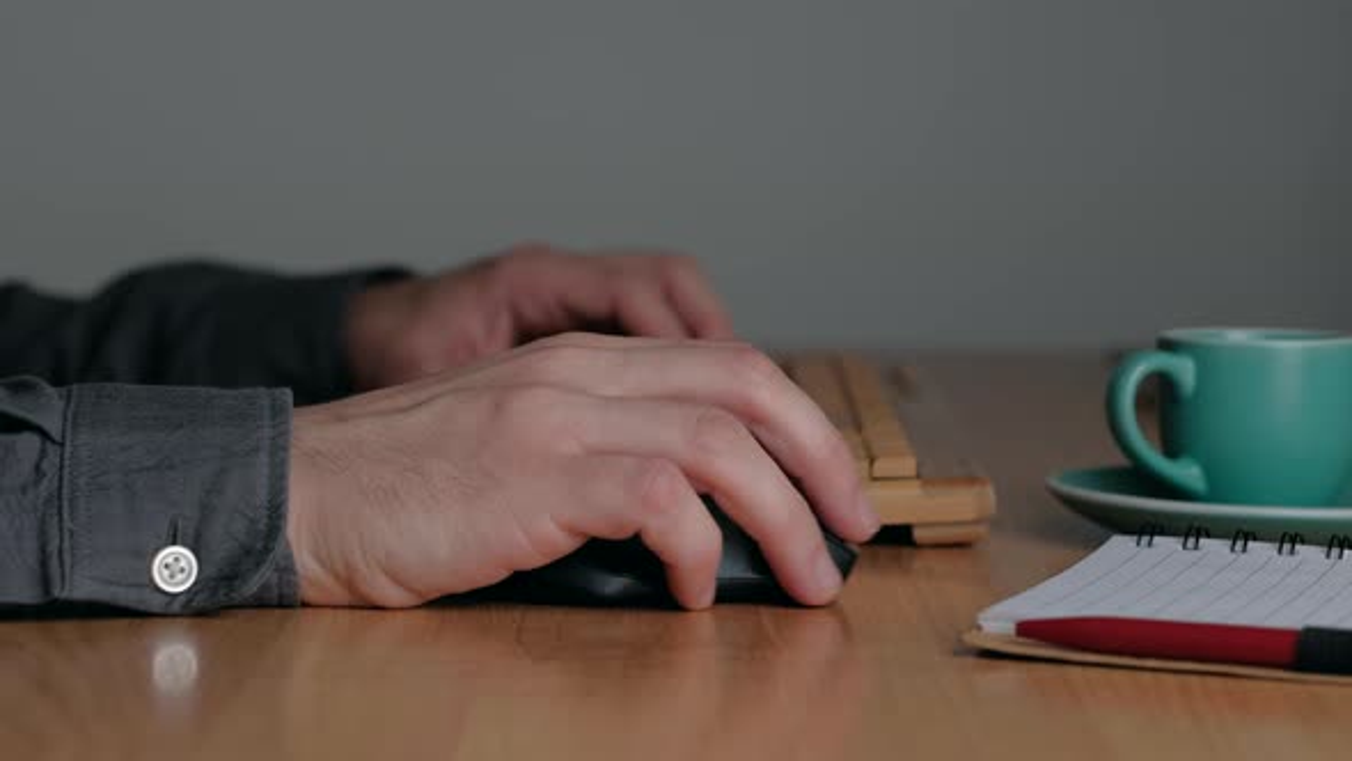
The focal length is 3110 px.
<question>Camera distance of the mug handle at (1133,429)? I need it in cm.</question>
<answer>105.9 centimetres</answer>
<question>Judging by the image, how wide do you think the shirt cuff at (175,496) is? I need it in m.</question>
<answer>0.067 metres</answer>
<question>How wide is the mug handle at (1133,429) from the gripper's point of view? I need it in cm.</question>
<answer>2.9 centimetres</answer>
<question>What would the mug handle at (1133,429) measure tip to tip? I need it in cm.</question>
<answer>4.6 centimetres</answer>
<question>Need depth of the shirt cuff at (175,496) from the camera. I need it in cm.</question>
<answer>92.4 centimetres</answer>
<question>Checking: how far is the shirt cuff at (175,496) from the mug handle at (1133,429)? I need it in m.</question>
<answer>0.333 metres</answer>
